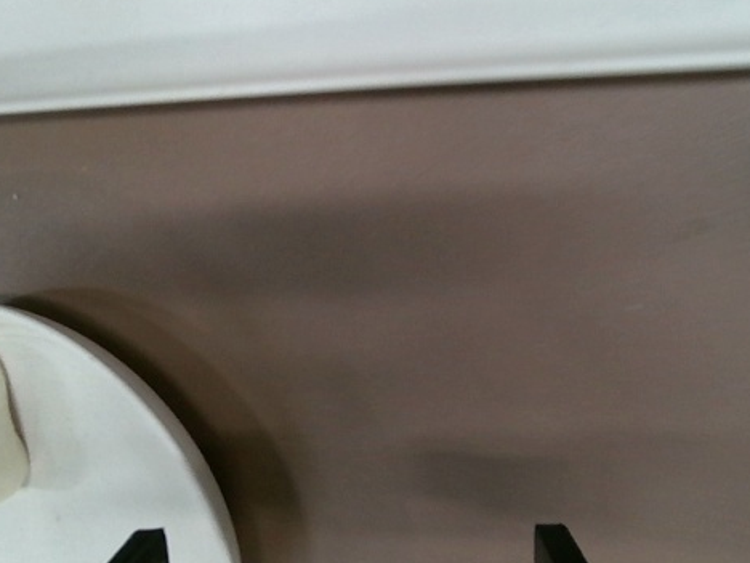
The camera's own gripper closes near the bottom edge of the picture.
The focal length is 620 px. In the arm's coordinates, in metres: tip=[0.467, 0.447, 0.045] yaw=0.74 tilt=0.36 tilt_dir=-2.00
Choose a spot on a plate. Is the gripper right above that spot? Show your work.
Plate: pixel (117, 469)
Where the gripper would land: (409, 451)
Gap right in the picture ≈ -0.112 m
Gap up in the picture ≈ -0.016 m
Picture right, in the arm's axes = (cos(yaw), sin(yaw)) = (cos(0.74), sin(0.74)) = (0.738, 0.674)
Picture up, in the arm's axes = (-sin(yaw), cos(yaw)) = (-0.674, 0.738)
Move = gap right × picture right + gap up × picture up = -0.112 × (0.738, 0.674) + (-0.016) × (-0.674, 0.738) = (-0.072, -0.087) m
Goal = tip + move = (0.467, 0.447) + (-0.072, -0.087) = (0.395, 0.360) m
Distance to move = √((-0.072)² + (-0.087)²) = 0.113 m
Lined up (within 0.02 m)? 0.113 ≥ 0.02, so no
